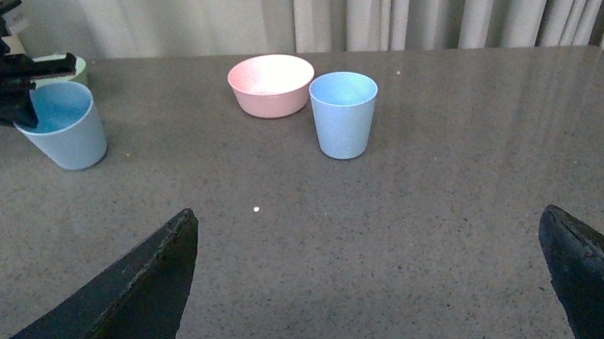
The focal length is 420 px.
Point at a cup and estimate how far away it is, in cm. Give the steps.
Pixel: (343, 97)
Opposite edges: (344, 72), (344, 158)
Apparent size = 158 - 72 = 86 px
Real size ≈ 10.4 cm
Distance from the camera = focal length × real size / apparent size = 420 × 10.4 / 86 = 50.8 cm
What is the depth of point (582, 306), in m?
0.09
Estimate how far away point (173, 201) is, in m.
0.43
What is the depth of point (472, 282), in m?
0.35
